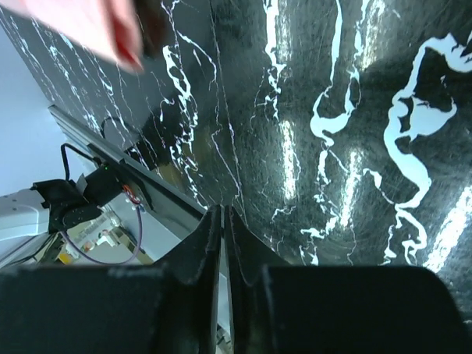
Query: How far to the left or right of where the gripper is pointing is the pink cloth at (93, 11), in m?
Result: Should be 0.12 meters left.
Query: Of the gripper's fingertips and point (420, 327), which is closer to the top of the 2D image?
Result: The gripper's fingertips are closer to the top edge than point (420, 327).
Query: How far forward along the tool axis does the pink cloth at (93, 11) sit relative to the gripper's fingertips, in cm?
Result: Roughly 20 centimeters.
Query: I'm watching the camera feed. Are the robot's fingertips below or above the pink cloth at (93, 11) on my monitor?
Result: The robot's fingertips appear below the pink cloth at (93, 11) in the image.
